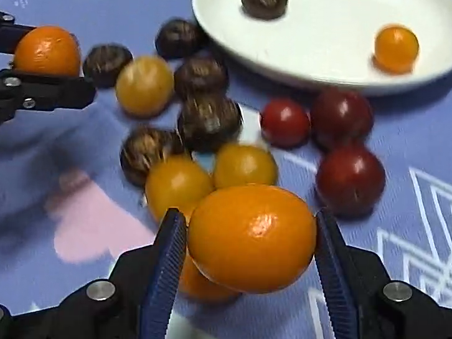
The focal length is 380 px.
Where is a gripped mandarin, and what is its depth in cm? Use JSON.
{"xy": [251, 238], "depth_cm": 10.5}
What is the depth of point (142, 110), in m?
0.256
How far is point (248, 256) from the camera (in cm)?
10.4
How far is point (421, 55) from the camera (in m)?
0.302
